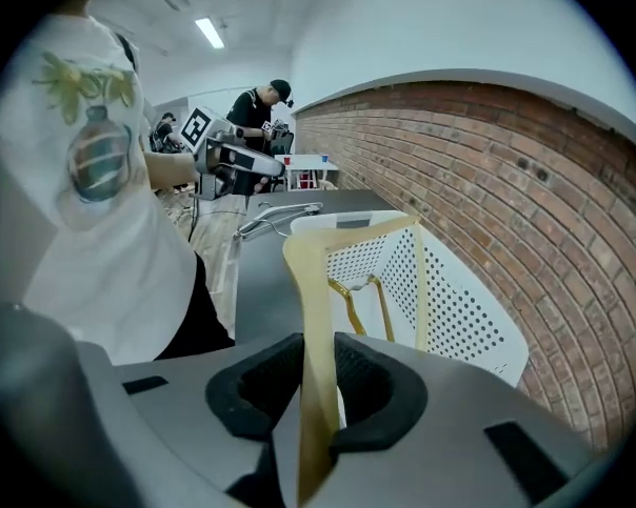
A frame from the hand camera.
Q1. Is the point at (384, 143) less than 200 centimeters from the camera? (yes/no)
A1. yes

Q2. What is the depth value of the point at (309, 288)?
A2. 12.5 centimeters

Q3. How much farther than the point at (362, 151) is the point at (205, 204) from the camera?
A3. 130.5 centimeters

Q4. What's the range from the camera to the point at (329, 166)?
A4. 149.3 centimeters

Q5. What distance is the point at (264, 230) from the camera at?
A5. 60.2 centimeters

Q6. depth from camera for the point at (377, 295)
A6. 40.2 centimeters

